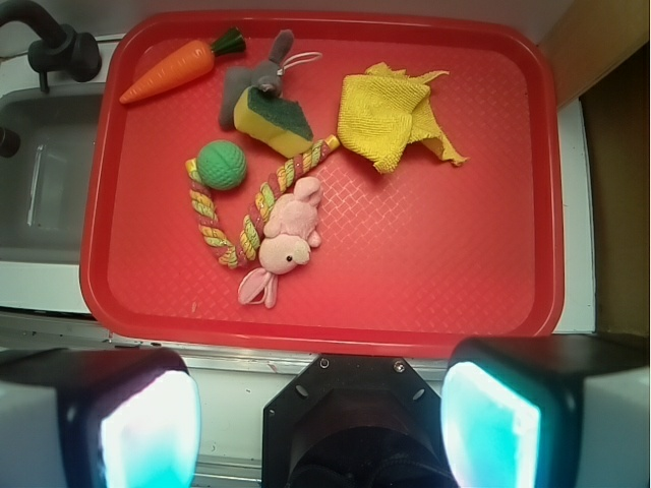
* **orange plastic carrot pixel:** (169,70)
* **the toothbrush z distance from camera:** not in view
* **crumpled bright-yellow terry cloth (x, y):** (385,121)
